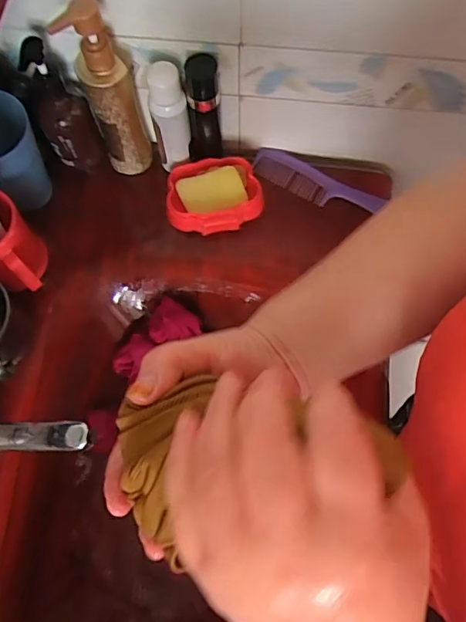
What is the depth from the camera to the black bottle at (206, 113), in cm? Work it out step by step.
Opposite edges: (200, 52), (206, 158)
Real size across the line of sight ≈ 12.9 cm
Apparent size = sqrt((206 - 200)^2 + (158 - 52)^2) = 106 px
Focal length ≈ 490 px
Depth = focal length * real size / apparent size = 490 * 12.9 / 106 = 59.6 cm
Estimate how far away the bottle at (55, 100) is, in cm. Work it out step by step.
Opposite edges: (23, 40), (95, 168)
Real size across the line of sight ≈ 17.0 cm
Apparent size = sqrt((95 - 23)^2 + (168 - 40)^2) = 147 px
Depth = focal length * real size / apparent size = 490 * 17.0 / 147 = 56.7 cm
